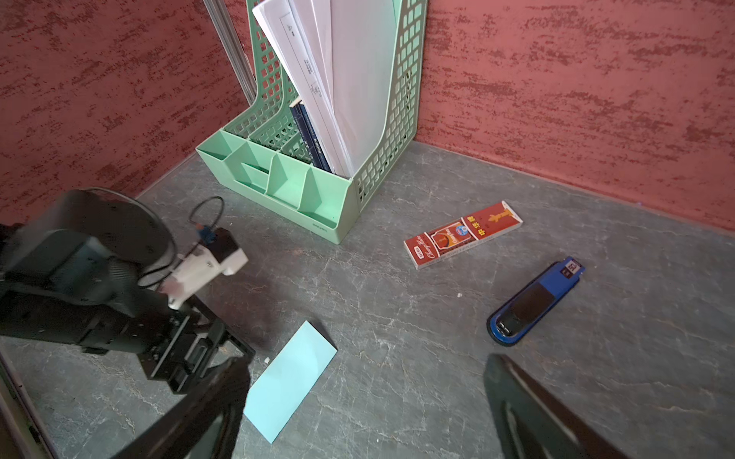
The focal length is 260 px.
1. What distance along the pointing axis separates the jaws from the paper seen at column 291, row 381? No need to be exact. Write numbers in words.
fifteen centimetres
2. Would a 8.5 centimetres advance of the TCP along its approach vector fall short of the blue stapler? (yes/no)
yes
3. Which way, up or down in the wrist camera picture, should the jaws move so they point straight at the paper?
down
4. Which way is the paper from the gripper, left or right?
left
